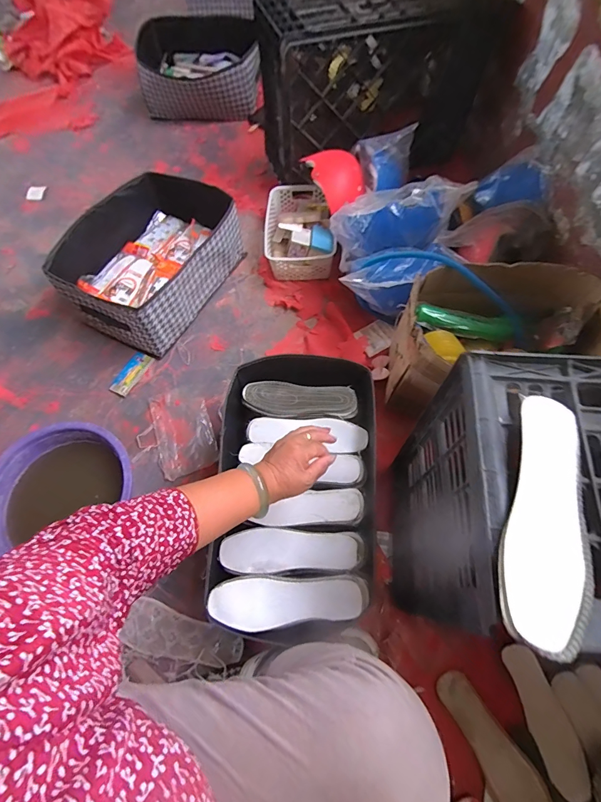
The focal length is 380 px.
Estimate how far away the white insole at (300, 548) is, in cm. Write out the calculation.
Edges: (218, 551), (364, 551)
True span ≈ 23.6 cm
Apparent span = 364 - 218 = 146 px
Depth = focal length · true span / apparent span = 380 · 23.6 / 146 = 61.4 cm
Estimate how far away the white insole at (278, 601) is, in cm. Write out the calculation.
Edges: (207, 607), (368, 603)
True span ≈ 24.4 cm
Apparent span = √((368 - 207)² + (607 - 603)²) = 161 px
Depth = focal length · true span / apparent span = 380 · 24.4 / 161 = 57.6 cm
